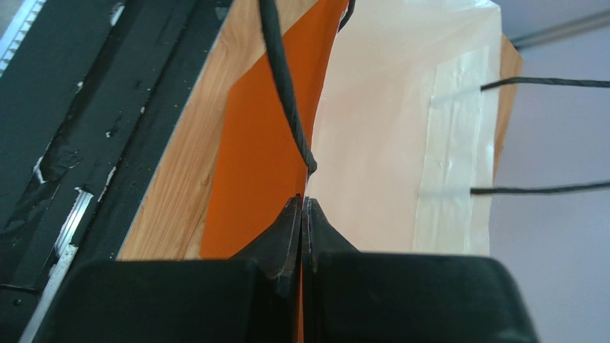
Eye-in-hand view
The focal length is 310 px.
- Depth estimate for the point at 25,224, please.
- As far as I can tell, the point at 25,224 is 11.5 inches from the camera.
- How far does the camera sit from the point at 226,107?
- In this image, the depth of the point at 226,107 is roughly 15.1 inches.
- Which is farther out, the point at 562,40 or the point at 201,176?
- Comparing the point at 562,40 with the point at 201,176, the object at greater depth is the point at 562,40.
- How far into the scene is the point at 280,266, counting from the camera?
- The point at 280,266 lies at roughly 2.8 inches from the camera.
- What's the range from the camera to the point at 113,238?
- Relative to the camera, the point at 113,238 sits at a depth of 13.3 inches.
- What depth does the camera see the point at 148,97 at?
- The depth of the point at 148,97 is 13.8 inches.
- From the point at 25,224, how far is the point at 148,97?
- The point at 148,97 lies at a distance from the point at 25,224 of about 6.8 inches.
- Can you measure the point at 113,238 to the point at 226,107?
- Taking depth into account, the point at 113,238 and the point at 226,107 are 7.8 inches apart.
